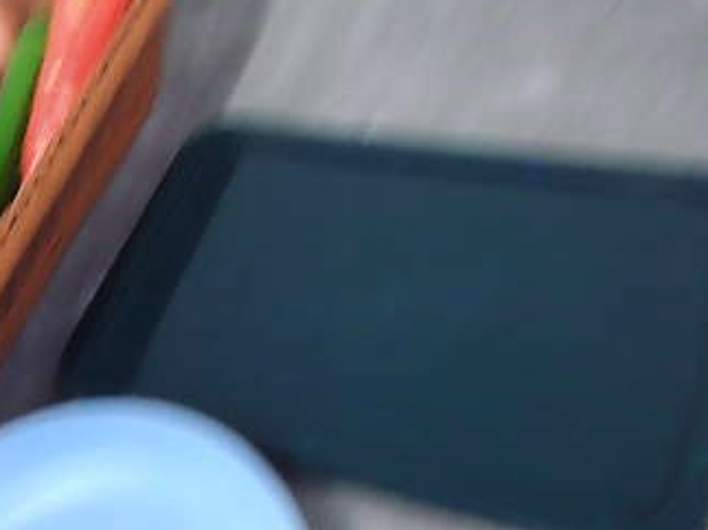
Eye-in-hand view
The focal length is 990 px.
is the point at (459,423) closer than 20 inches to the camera Yes
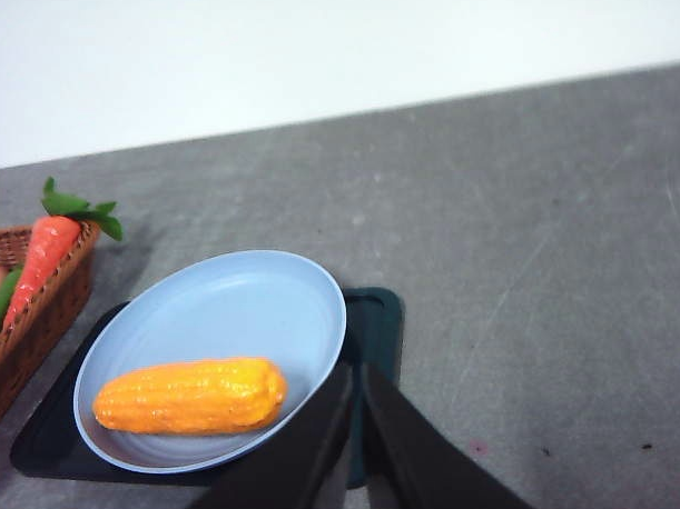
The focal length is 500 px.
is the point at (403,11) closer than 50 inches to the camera Yes
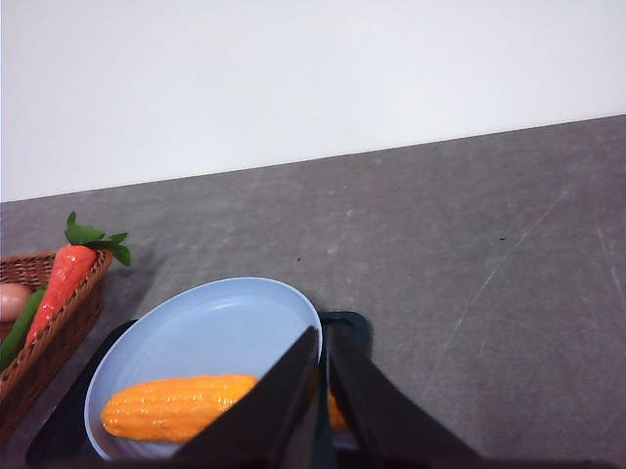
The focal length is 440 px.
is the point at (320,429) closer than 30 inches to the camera Yes
